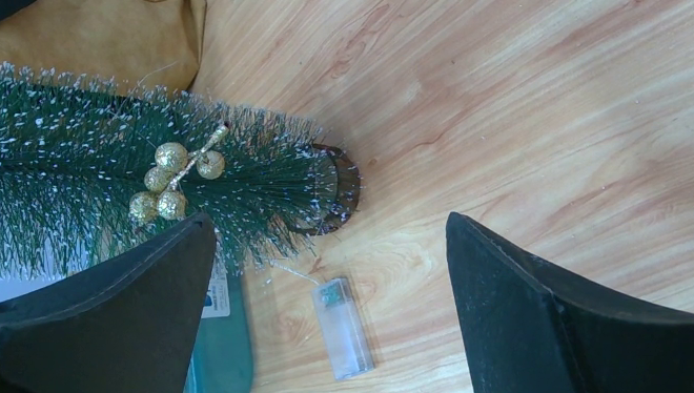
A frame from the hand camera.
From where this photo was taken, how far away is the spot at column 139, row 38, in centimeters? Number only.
53.5
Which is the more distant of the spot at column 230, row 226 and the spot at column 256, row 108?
spot at column 256, row 108
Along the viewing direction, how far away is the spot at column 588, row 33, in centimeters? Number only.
26.9
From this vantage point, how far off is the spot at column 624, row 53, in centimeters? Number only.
25.6
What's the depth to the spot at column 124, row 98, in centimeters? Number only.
23.6
